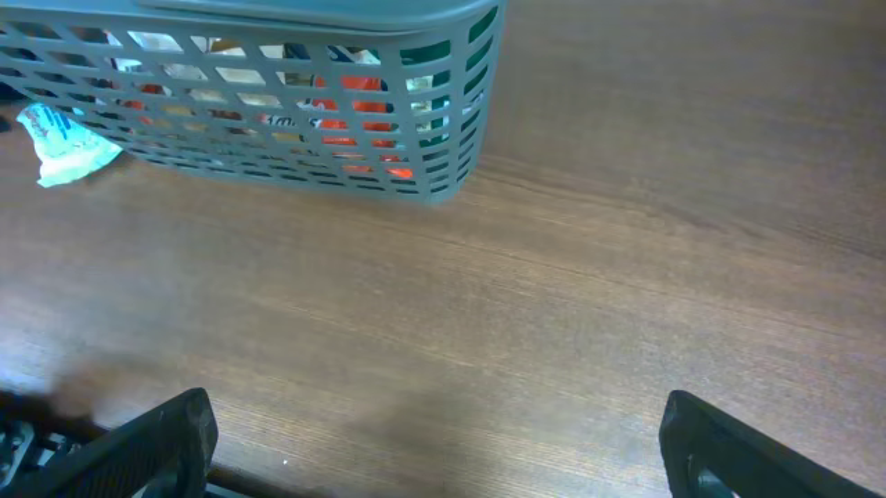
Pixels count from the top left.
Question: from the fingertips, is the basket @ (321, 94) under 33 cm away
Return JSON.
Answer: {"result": true}

